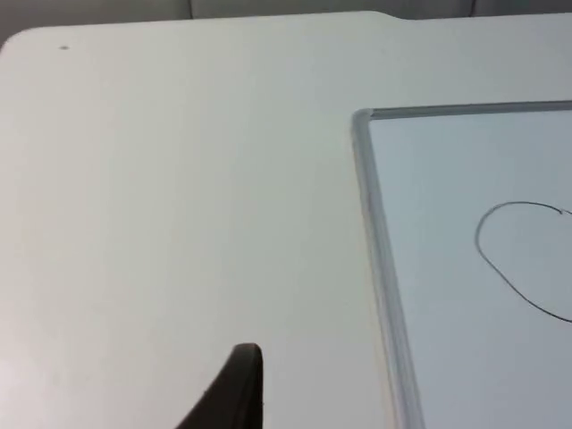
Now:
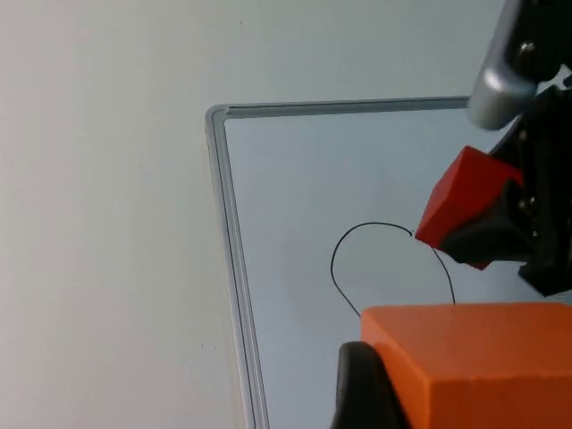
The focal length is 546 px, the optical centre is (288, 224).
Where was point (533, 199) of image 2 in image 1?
out of view
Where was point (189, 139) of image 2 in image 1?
[335, 138]
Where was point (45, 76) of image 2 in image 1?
[215, 95]
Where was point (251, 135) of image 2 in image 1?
[392, 132]
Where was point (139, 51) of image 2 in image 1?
[292, 75]
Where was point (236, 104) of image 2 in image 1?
[380, 108]
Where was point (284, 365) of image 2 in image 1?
[433, 320]
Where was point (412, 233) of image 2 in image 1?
[562, 211]
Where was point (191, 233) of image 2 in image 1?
[339, 210]
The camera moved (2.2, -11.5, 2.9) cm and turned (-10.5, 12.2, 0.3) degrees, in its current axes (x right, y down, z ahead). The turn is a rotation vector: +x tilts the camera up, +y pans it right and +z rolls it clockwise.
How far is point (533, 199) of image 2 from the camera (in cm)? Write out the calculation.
Match in image 1: out of view, so can't triangulate
Depth by eye ≈ 28.8 cm
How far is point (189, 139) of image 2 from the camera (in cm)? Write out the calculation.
Match in image 1: (335, 138)
Lens distortion: small
With the camera's turn undone = (335, 138) rotated by (10.5, -12.2, -0.3) degrees = (217, 30)
Disparity in y = 30 - 139 = -109 px
Pixels from centre = 30 - 224 = -194 px
Depth = (focal length × move down - pixels from centre × move ahead) / disparity = (546 × (-11.5) - (-194) × 2.9) / (-109) = (-6279 - (-562.6)) / (-109) = -5716.4 / (-109) = 52.4 cm
